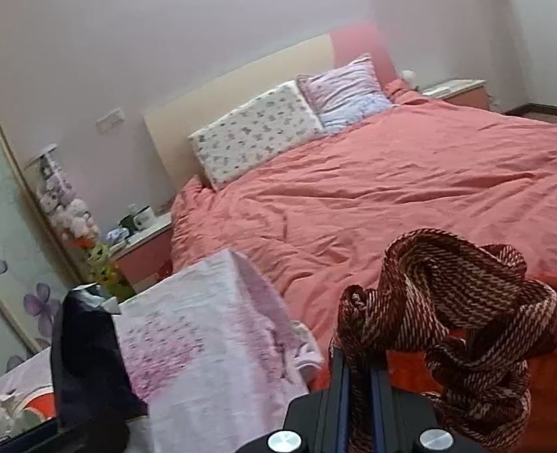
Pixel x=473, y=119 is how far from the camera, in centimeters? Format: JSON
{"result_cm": 146.9}
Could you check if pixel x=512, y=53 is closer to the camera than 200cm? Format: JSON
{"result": false}
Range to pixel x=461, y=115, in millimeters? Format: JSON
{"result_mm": 1592}
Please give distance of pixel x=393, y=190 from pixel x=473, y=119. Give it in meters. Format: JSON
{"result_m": 0.616}
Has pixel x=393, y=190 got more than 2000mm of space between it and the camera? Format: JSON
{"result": false}
